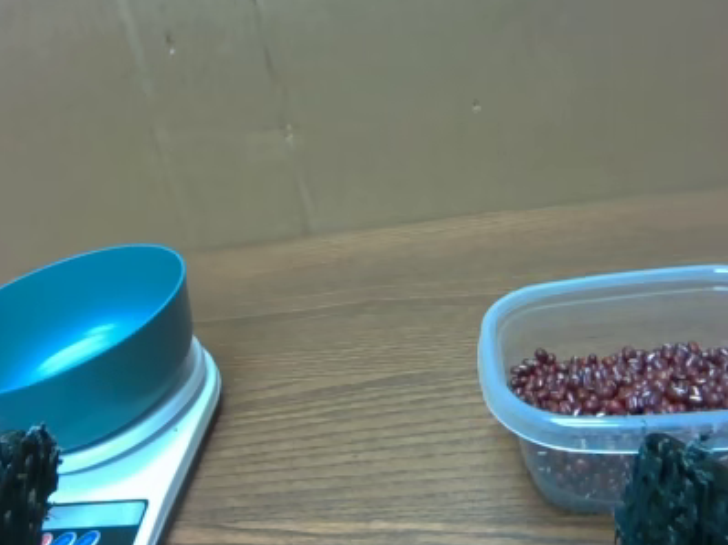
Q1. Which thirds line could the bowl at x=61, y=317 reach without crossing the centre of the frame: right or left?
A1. left

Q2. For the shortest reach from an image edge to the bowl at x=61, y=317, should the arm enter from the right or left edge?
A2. left

